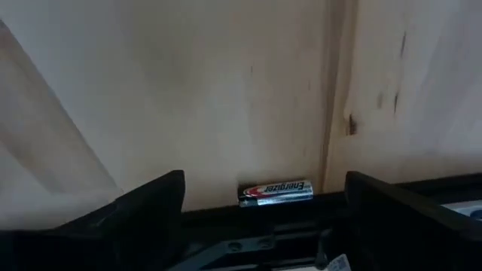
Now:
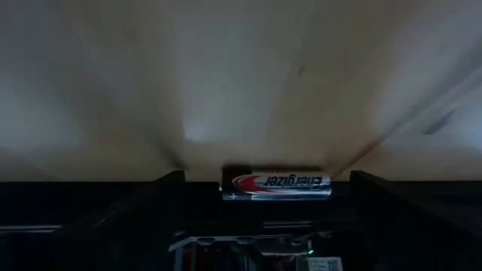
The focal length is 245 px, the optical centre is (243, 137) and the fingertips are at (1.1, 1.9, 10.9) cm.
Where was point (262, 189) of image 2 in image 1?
[264, 194]
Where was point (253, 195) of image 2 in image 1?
[258, 199]
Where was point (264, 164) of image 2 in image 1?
[265, 181]
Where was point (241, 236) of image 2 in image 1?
[261, 238]
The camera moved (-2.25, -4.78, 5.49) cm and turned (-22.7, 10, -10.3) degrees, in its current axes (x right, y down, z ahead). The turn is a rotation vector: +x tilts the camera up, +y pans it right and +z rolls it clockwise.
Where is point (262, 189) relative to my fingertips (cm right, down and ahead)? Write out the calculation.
In image 1: (264, 194)
Lens distortion: small
Without the rotation = (264, 194) rotated by (22.7, -10, 10.3) degrees = (219, 95)
Disparity in y = 95 - 189 = -94 px
Pixels from centre = 95 - 137 = -42 px
Depth = (focal length * move down - pixels from centre * move ahead) / disparity = (245 * (-4.78) - (-42) * 5.49) / (-94) = (-1171.1 - (-230.58)) / (-94) = -940.52 / (-94) = 10.0 cm
Right of the camera = (x - centre x) * depth / focal length = (262 - 243) * 10.0 / 245 = 0.8 cm
Down from the camera = (y - centre y) * depth / focal length = (189 - 137) * 10.0 / 245 = 2.1 cm
Offset = (right, down, depth) - fingertips = (0.8, 2.1, 10.0) - (1.1, 1.9, 10.9) = (-0.3, 0.2, -0.9) cm
Between the fingers? yes
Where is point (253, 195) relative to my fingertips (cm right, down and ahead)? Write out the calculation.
In image 1: (258, 199)
Lens distortion: small
Without the rotation = (258, 199) rotated by (22.7, -10, 10.3) degrees = (212, 99)
Disparity in y = 99 - 195 = -96 px
Pixels from centre = 99 - 137 = -38 px
Depth = (focal length * move down - pixels from centre * move ahead) / disparity = (245 * (-4.78) - (-38) * 5.49) / (-96) = (-1171.1 - (-208.62)) / (-96) = -962.48 / (-96) = 10.0 cm
Right of the camera = (x - centre x) * depth / focal length = (253 - 243) * 10.0 / 245 = 0.4 cm
Down from the camera = (y - centre y) * depth / focal length = (195 - 137) * 10.0 / 245 = 2.4 cm
Offset = (right, down, depth) - fingertips = (0.4, 2.4, 10.0) - (1.1, 1.9, 10.9) = (-0.7, 0.5, -0.9) cm
Between the fingers? yes
